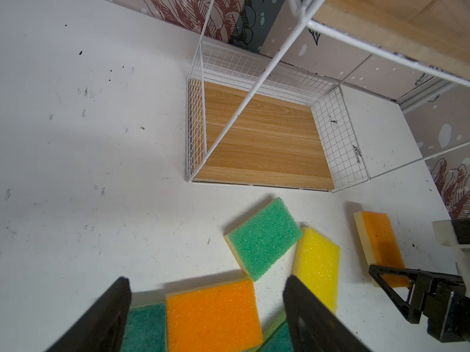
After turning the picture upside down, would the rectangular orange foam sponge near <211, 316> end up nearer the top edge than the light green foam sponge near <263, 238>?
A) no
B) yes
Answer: B
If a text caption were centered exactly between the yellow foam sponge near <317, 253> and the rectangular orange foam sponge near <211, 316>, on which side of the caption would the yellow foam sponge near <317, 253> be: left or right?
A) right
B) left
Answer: A
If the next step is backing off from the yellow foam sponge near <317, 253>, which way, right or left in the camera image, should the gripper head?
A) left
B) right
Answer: A
